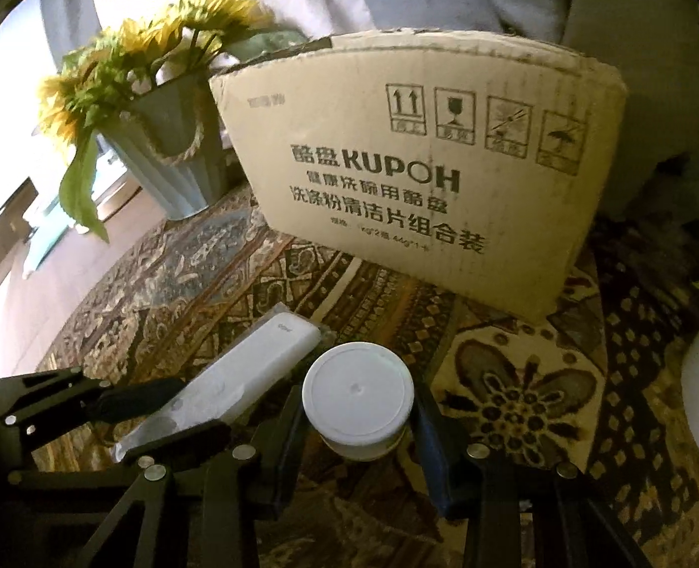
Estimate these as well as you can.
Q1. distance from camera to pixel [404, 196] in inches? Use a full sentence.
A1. The camera sees pixel [404, 196] at a depth of 6.1 inches.

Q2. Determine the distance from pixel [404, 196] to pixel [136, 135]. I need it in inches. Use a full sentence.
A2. Pixel [136, 135] lies at a distance from pixel [404, 196] of about 10.6 inches.

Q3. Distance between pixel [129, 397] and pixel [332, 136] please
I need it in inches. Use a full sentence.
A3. The estimated distance from pixel [332, 136] to pixel [129, 397] is 6.7 inches.

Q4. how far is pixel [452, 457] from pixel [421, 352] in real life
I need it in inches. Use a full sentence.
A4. Between pixel [421, 352] and pixel [452, 457], the distance is 4.0 inches.

